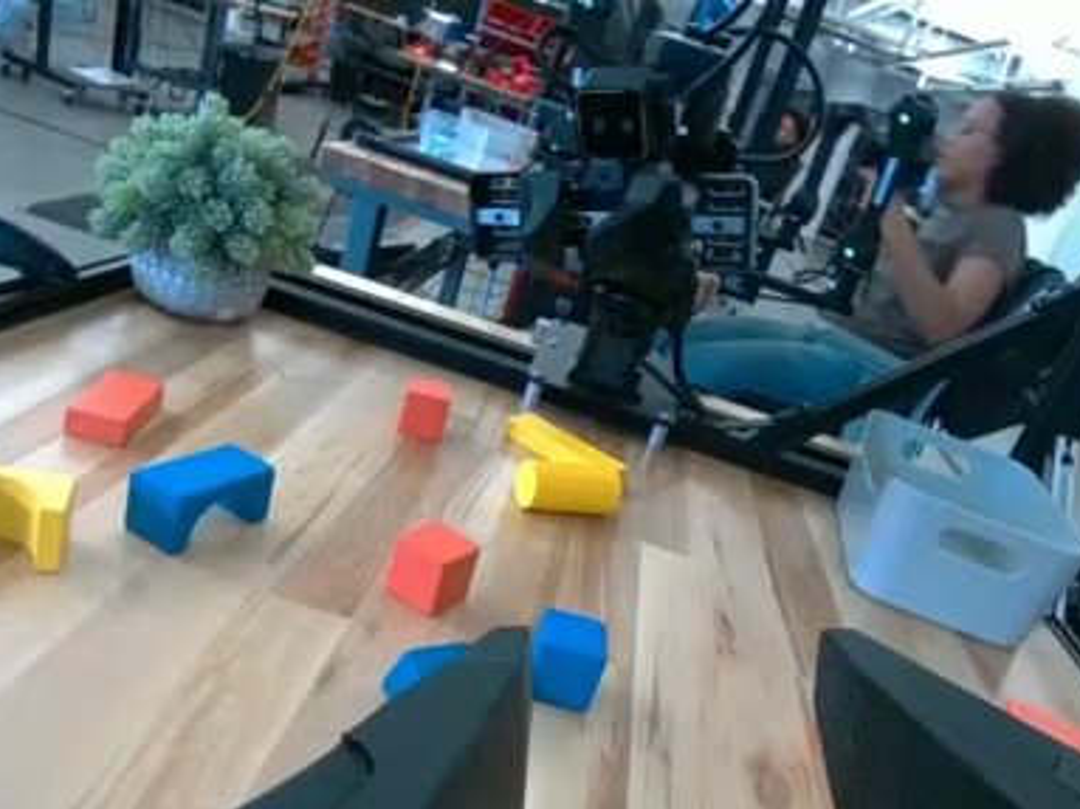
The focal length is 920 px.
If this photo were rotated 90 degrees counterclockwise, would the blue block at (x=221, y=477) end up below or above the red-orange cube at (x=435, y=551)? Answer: below
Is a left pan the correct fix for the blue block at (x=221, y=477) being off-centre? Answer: yes
